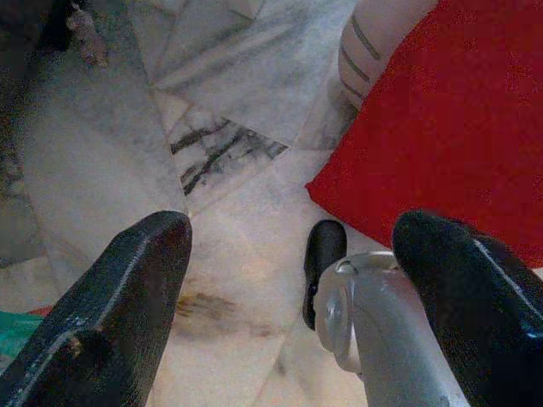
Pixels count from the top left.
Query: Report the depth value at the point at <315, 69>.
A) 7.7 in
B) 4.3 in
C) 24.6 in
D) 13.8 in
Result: C)
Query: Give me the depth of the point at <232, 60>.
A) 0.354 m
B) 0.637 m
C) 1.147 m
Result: B)
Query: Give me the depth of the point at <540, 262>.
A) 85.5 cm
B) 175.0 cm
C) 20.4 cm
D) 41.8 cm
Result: D)
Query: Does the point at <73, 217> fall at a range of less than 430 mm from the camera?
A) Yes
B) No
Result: B)
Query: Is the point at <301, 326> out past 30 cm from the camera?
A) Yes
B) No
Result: A)
